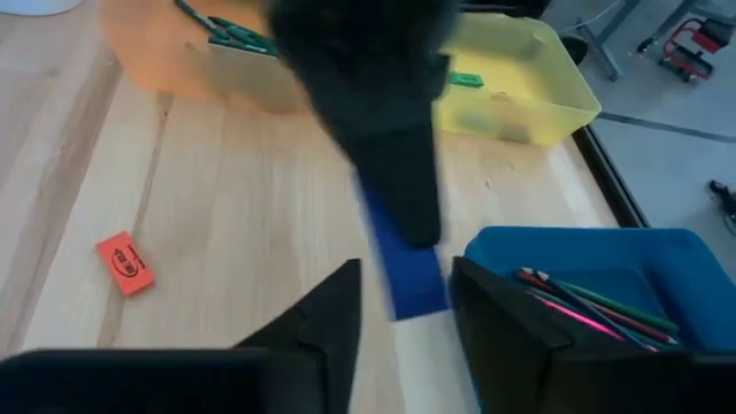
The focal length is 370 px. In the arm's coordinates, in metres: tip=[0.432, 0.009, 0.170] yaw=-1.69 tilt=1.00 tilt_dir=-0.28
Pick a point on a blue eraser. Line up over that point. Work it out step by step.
Blue eraser: at (405, 276)
Going straight down, the gripper lands at: (405, 272)
Offset right in the picture ≈ 0.000 m
Offset up in the picture ≈ -0.001 m
Picture right, in the arm's axes = (cos(yaw), sin(yaw)) = (cos(-1.69), sin(-1.69)) = (-0.119, -0.993)
Picture up, in the arm's axes = (-sin(yaw), cos(yaw)) = (0.993, -0.119)
Move = offset right × picture right + offset up × picture up = 0.000 × (-0.119, -0.993) + (-0.001) × (0.993, -0.119) = (-0.001, 0.000) m
Target = tip + move = (0.432, 0.009) + (-0.001, 0.000) = (0.431, 0.009) m
Distance to move = √((-0.001)² + 0.000²) = 0.001 m
Lined up before moving (within 0.02 m)? 0.001 < 0.02, so yes
